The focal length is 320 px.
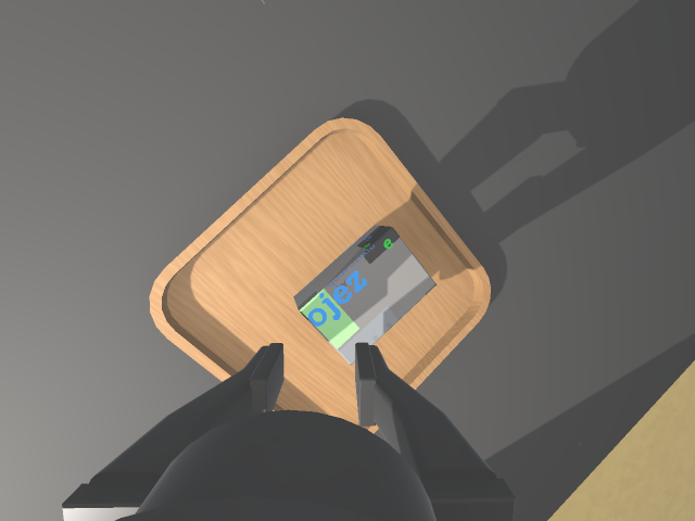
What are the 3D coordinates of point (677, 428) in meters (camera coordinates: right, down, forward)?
(1.742, 0.887, 1.705)

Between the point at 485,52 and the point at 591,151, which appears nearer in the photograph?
the point at 485,52

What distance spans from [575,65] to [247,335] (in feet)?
0.861

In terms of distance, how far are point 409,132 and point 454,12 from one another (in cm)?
7.2

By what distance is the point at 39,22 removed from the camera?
5.41 inches

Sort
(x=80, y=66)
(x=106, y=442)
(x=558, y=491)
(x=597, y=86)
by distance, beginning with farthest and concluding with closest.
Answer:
(x=558, y=491) → (x=597, y=86) → (x=106, y=442) → (x=80, y=66)

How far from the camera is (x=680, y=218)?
0.250 meters

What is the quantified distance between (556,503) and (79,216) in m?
0.377

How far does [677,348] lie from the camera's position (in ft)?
0.883

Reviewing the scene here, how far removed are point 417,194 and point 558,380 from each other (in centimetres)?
18.3

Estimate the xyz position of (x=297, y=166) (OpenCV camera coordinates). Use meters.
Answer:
(-0.026, -0.049, 0.169)

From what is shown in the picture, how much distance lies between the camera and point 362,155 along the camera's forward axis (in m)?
0.177

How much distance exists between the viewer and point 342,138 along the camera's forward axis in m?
0.173

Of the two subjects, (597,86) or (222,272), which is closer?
(222,272)

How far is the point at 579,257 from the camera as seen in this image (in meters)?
0.230

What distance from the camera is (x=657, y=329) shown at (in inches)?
10.23

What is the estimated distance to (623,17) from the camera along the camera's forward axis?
0.696ft
